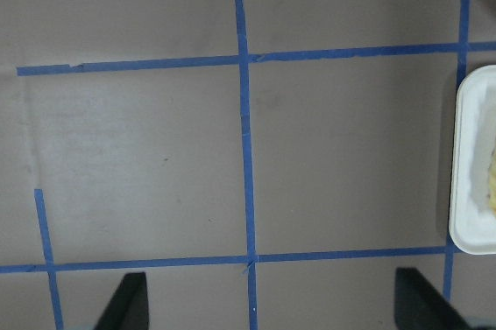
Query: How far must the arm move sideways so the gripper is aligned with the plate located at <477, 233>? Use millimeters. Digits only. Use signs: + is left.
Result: -269
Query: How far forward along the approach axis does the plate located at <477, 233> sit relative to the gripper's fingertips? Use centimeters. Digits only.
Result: 31.2
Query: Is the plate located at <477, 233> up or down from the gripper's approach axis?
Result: down
